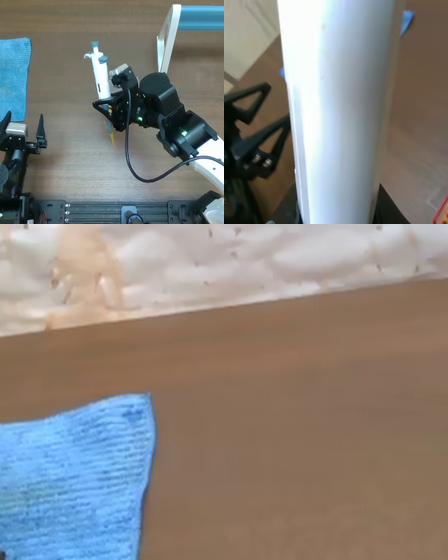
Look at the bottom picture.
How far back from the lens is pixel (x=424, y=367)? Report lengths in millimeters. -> 456 millimeters
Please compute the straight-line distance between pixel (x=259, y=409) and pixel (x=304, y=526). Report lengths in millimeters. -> 125 millimeters
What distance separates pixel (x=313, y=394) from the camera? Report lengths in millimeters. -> 442 millimeters
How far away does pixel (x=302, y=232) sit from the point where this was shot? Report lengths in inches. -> 22.6 inches
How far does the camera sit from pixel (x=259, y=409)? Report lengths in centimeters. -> 43.6 centimeters
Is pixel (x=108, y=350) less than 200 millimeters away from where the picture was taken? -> no
